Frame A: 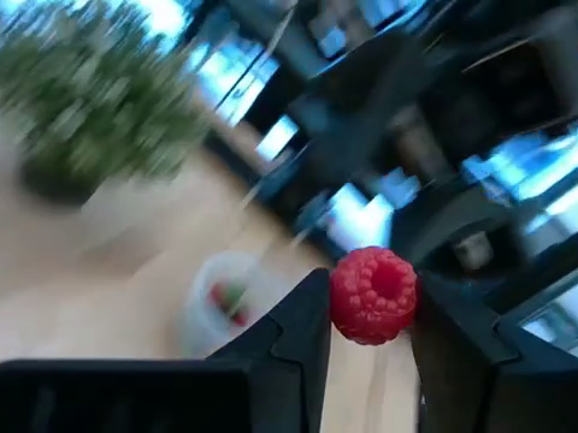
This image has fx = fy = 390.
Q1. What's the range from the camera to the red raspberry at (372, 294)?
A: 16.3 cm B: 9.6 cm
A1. B

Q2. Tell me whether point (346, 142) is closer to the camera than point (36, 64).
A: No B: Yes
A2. B

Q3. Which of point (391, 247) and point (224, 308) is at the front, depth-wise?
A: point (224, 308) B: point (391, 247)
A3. B

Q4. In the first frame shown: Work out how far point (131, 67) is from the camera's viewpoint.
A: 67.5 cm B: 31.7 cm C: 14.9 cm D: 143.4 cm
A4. B

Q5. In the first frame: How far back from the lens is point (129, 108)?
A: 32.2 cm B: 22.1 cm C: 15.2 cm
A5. A

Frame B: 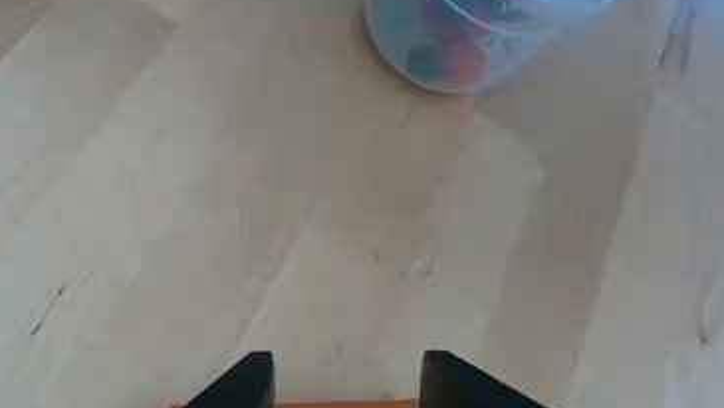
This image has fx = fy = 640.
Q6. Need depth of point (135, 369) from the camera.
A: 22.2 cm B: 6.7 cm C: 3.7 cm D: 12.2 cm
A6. A

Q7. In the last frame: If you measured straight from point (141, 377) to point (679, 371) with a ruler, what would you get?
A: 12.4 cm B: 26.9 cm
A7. B

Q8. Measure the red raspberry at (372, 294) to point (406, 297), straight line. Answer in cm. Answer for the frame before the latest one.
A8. 0.9 cm.

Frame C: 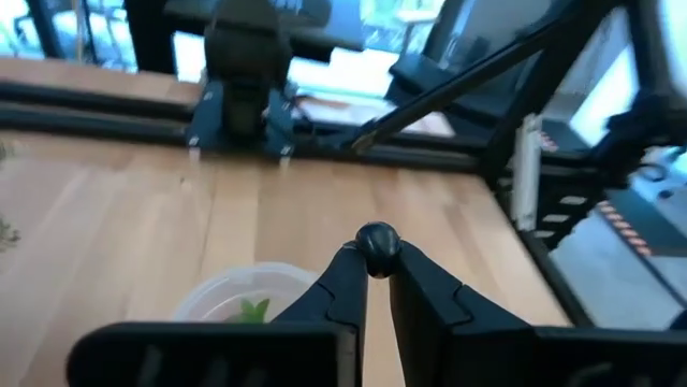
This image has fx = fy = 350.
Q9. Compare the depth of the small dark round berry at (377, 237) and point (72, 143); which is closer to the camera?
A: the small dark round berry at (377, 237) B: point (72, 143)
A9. A

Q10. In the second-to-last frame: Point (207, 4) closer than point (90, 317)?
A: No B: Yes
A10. A

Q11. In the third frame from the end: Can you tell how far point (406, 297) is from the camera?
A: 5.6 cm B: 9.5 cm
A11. B

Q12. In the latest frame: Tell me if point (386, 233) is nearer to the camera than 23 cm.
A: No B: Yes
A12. B

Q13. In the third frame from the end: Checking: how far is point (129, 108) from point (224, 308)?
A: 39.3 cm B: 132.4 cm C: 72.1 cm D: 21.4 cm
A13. D

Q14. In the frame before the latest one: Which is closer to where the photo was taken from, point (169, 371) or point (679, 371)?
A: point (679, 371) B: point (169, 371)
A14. B

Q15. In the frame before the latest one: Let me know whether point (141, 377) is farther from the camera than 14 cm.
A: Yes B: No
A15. A

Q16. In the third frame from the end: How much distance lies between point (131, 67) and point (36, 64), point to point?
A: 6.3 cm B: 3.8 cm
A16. A

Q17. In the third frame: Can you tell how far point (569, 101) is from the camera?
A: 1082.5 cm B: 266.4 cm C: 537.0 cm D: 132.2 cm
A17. B

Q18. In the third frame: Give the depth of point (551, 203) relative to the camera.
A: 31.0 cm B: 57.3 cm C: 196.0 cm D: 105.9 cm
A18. B

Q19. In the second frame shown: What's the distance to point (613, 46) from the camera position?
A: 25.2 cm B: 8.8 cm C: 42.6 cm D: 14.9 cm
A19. C

